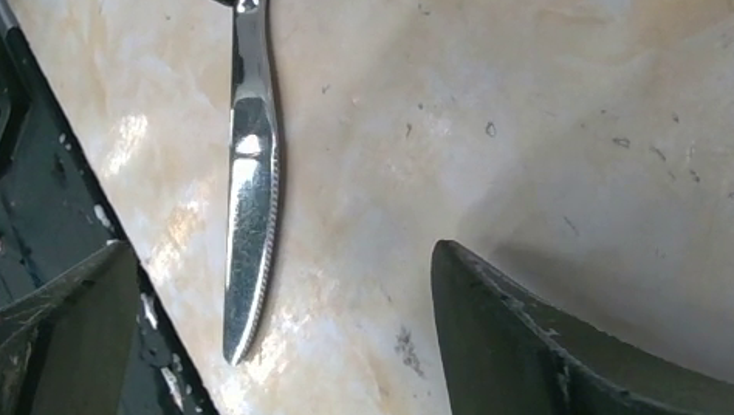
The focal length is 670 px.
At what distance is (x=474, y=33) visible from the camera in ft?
0.511

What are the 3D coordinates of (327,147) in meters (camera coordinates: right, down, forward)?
(-0.011, -0.017, 0.186)

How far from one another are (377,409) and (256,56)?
4.23 inches

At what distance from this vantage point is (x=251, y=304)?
20.7 centimetres

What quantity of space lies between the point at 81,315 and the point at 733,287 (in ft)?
0.371

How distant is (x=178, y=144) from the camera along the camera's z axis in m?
0.231

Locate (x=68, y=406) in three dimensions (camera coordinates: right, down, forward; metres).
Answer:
(-0.046, 0.031, 0.102)

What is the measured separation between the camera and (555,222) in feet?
0.480

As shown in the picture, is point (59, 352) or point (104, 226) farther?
point (104, 226)

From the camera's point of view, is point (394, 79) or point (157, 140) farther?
point (157, 140)

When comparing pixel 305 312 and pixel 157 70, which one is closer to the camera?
pixel 305 312

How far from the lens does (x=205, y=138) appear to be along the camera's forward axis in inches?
8.70

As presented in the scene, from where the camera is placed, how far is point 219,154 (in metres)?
0.218

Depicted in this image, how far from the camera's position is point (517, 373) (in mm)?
98

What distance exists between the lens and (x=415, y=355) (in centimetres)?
17.1

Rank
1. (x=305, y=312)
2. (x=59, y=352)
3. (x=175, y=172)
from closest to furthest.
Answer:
(x=59, y=352) < (x=305, y=312) < (x=175, y=172)

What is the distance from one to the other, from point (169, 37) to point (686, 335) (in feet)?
0.605

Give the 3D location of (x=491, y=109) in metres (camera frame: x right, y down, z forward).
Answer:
(0.028, -0.022, 0.154)

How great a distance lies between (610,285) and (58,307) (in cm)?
10.4

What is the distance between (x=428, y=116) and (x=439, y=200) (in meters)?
0.021

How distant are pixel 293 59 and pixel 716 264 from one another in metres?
0.119

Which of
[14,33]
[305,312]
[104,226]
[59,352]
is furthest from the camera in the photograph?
[14,33]

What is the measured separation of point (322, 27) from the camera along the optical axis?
0.185 metres
